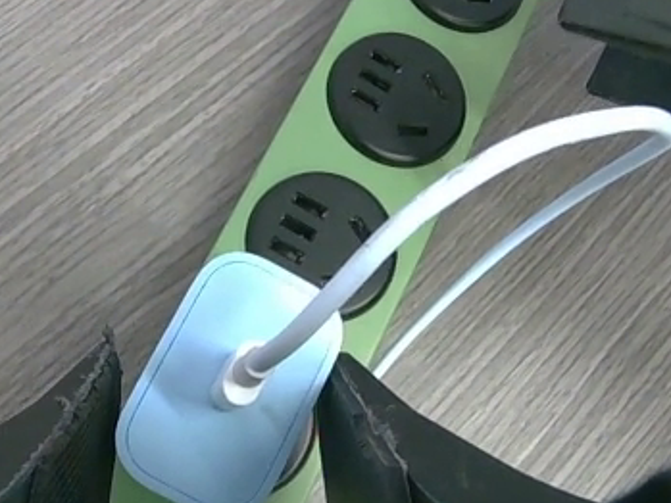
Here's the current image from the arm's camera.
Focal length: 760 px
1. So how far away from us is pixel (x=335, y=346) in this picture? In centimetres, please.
Its depth is about 12.8 cm.
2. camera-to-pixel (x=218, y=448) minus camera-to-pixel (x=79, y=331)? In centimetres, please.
-6.7 cm.
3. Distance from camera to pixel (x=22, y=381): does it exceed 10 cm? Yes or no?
yes
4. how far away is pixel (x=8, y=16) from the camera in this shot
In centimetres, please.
Pixel (x=8, y=16) sits about 20.2 cm away.
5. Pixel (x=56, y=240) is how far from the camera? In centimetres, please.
19.0 cm.
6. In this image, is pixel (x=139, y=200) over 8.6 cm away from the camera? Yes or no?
yes
